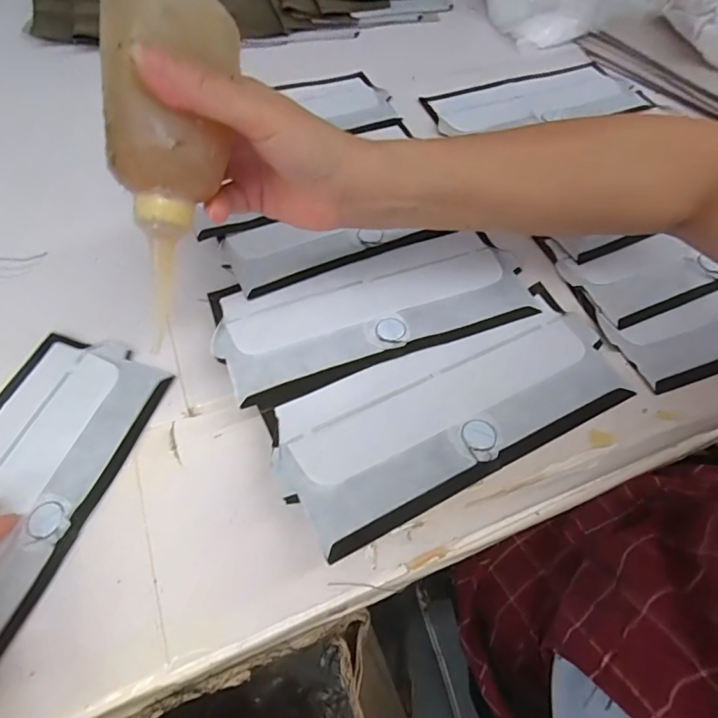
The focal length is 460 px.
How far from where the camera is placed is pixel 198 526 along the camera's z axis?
11.41 inches

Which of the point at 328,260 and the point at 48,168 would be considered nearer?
the point at 328,260

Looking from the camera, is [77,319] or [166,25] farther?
[77,319]

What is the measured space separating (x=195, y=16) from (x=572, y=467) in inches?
12.72

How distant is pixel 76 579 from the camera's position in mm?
269

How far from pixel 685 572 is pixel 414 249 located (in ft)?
0.921

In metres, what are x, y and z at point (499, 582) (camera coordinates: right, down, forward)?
(0.136, 0.215, 0.445)

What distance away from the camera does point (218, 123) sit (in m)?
0.236

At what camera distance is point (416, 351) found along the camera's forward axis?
0.328 metres

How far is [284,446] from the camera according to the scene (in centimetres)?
28.9

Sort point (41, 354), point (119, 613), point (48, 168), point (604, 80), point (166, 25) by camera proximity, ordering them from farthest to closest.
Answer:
point (604, 80) > point (48, 168) > point (41, 354) > point (119, 613) > point (166, 25)

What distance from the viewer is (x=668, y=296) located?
361 millimetres

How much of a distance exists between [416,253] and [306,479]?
0.673ft

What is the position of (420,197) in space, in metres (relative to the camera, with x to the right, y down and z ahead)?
(0.037, -0.097, 0.277)

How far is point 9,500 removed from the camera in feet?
0.952

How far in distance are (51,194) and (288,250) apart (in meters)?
0.240

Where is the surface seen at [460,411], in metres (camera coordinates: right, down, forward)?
(0.068, 0.035, 0.307)

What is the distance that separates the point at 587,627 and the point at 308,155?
12.53 inches

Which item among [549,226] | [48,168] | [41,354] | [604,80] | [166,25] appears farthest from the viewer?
[604,80]

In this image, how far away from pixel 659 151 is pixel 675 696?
29.0cm

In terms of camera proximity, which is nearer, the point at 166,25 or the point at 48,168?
the point at 166,25

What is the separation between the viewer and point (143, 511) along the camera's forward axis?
0.958ft

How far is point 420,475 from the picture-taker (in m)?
0.281
